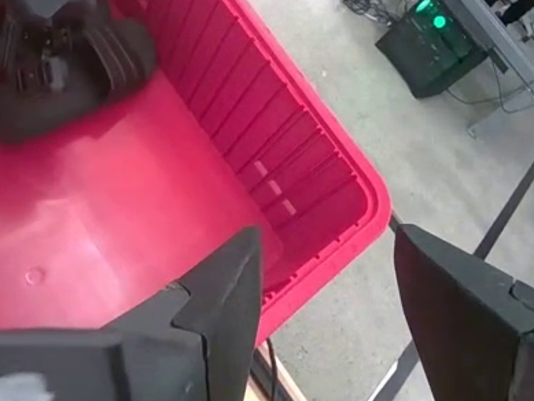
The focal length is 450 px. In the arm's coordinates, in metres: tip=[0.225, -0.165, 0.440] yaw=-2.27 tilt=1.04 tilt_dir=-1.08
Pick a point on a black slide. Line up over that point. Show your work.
Black slide: pixel (55, 87)
Spot straight below the gripper: (50, 391)
Gap right in the image ≈ -0.082 m
Gap up in the image ≈ 0.259 m
Image right, in the arm's axes = (cos(yaw), sin(yaw)) = (cos(-2.27), sin(-2.27)) = (-0.644, -0.765)
Image up, in the arm's axes = (-sin(yaw), cos(yaw)) = (0.765, -0.644)
Move = gap right * image right + gap up * image up = -0.082 * (-0.644, -0.765) + 0.259 * (0.765, -0.644) = (0.251, -0.104) m
New position = tip + move = (0.225, -0.165) + (0.251, -0.104) = (0.476, -0.269) m
Length of the move = sqrt(0.251^2 + (-0.104)^2) = 0.272 m
Lined up already (within 0.02 m)? 0.272 >= 0.02, so no
